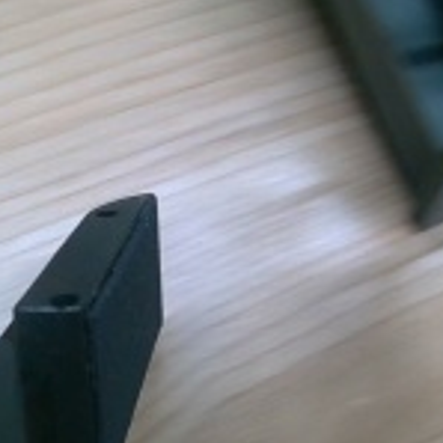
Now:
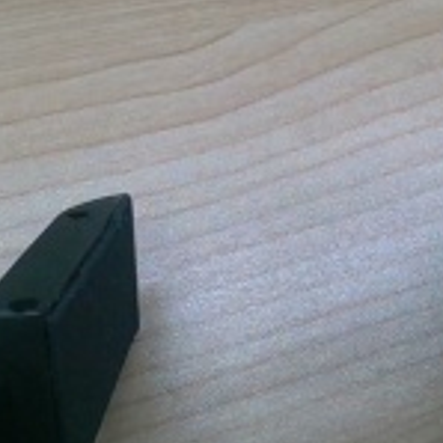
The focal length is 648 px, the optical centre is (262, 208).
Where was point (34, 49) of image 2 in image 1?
out of view
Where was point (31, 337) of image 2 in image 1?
on the gripper
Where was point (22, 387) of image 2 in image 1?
on the gripper
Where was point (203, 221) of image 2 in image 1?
out of view
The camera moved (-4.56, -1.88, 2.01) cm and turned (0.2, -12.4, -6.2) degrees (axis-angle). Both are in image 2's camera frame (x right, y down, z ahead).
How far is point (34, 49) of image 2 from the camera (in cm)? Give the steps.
In image 1: out of view, so can't triangulate
Depth by eye ≈ 13.7 cm
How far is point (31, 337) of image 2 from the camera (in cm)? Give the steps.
In image 1: it moves with the camera, so can't triangulate
Depth by eye ≈ 6.5 cm
